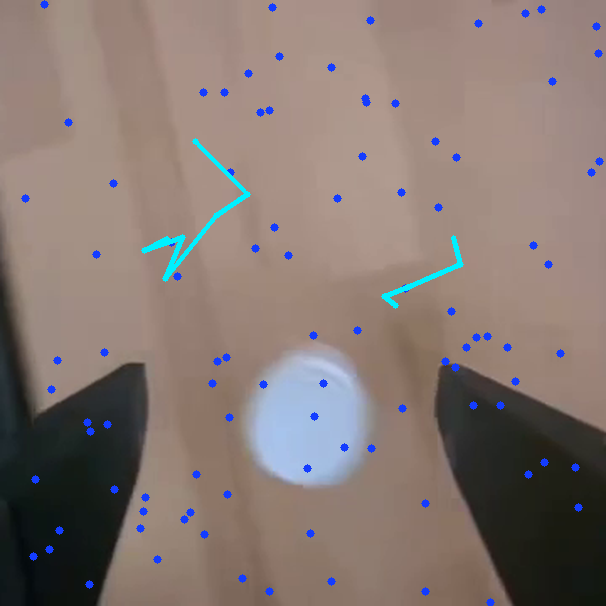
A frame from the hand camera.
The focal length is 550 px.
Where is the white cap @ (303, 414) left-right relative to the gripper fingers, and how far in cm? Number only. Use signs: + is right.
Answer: +0.9
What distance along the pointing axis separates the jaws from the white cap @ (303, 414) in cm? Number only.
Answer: 6.4
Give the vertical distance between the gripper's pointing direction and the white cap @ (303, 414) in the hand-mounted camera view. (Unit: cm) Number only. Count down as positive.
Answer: +4.7
